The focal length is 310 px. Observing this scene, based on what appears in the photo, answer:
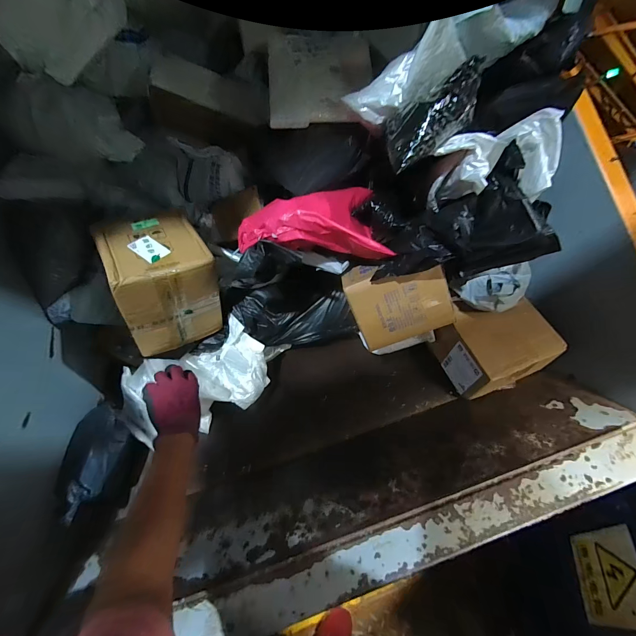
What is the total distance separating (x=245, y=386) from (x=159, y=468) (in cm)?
24.2

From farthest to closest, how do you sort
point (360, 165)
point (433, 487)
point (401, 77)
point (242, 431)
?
1. point (242, 431)
2. point (360, 165)
3. point (433, 487)
4. point (401, 77)

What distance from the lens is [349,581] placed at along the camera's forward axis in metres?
0.423

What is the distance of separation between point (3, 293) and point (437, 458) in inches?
32.12

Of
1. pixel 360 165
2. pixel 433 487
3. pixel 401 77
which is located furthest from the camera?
pixel 360 165

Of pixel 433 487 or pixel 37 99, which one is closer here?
pixel 433 487

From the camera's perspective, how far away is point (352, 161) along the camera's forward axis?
0.538 m

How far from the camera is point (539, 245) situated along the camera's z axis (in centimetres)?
40.7

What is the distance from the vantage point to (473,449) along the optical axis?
0.541m

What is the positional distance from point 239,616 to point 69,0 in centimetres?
80.9

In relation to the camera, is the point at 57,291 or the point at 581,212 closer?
the point at 581,212

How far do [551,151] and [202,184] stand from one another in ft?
1.983

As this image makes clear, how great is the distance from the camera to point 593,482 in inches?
18.60

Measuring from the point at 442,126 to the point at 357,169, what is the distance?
0.215 metres

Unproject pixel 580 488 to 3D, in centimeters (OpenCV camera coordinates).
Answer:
(39.2, 25.5, 46.7)

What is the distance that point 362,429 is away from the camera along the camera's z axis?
0.645 m

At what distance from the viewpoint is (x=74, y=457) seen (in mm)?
575

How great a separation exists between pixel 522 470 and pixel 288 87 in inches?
27.42

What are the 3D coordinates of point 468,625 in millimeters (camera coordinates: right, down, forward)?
(462, 943, 958)

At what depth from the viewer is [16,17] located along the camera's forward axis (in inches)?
14.85

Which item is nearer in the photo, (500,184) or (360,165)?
(500,184)

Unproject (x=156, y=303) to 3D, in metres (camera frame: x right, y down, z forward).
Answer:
(-0.274, -0.025, 0.531)

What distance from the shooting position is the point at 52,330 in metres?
0.647
